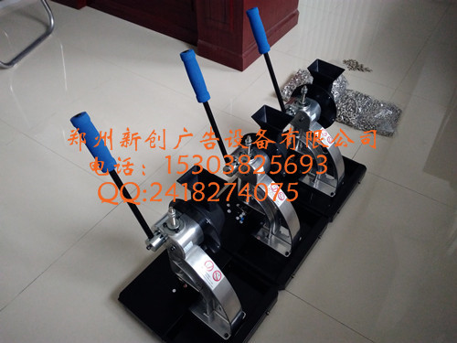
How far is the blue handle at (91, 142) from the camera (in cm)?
68.6
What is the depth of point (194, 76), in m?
0.81
